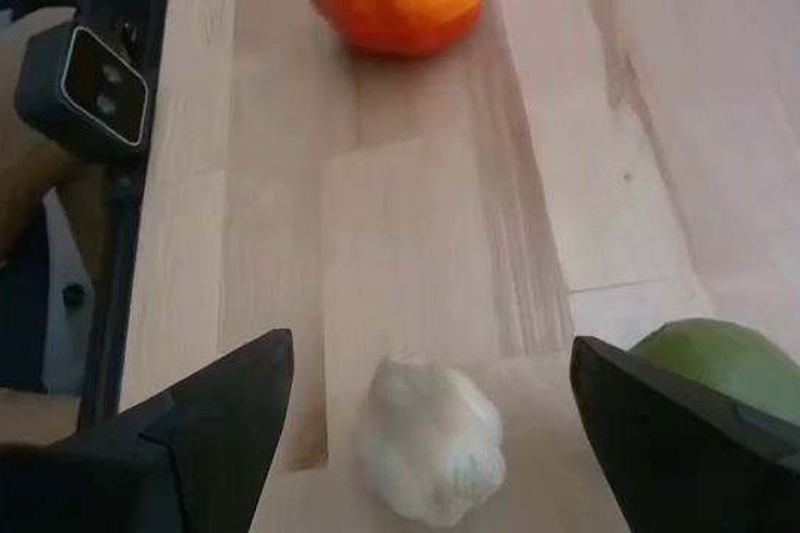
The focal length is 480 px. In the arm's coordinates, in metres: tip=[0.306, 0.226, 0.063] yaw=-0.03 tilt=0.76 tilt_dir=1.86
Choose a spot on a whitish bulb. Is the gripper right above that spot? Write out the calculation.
Whitish bulb: at (431, 438)
Where the gripper would land: (466, 376)
Gap right in the picture ≈ -0.009 m
Gap up in the picture ≈ -0.018 m
Picture right, in the arm's axes = (cos(yaw), sin(yaw)) = (cos(-0.03), sin(-0.03)) = (1.000, -0.030)
Picture up, in the arm's axes = (-sin(yaw), cos(yaw)) = (0.030, 1.000)
Move = gap right * picture right + gap up * picture up = -0.009 * (1.000, -0.030) + (-0.018) * (0.030, 1.000) = (-0.010, -0.018) m
Target = tip + move = (0.306, 0.226) + (-0.010, -0.018) = (0.296, 0.208) m
Length of the move = sqrt((-0.010)^2 + (-0.018)^2) = 0.021 m
Lined up (within 0.02 m)? 0.021 >= 0.02, so no
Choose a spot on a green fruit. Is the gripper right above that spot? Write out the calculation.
Green fruit: at (741, 381)
Where the gripper would land: (466, 376)
Gap right in the picture ≈ 0.070 m
Gap up in the picture ≈ -0.005 m
Picture right, in the arm's axes = (cos(yaw), sin(yaw)) = (cos(-0.03), sin(-0.03)) = (1.000, -0.030)
Picture up, in the arm's axes = (-sin(yaw), cos(yaw)) = (0.030, 1.000)
Move = gap right * picture right + gap up * picture up = 0.070 * (1.000, -0.030) + (-0.005) * (0.030, 1.000) = (0.070, -0.007) m
Target = tip + move = (0.306, 0.226) + (0.070, -0.007) = (0.376, 0.219) m
Length of the move = sqrt(0.070^2 + (-0.007)^2) = 0.070 m
Lined up (within 0.02 m)? 0.070 >= 0.02, so no
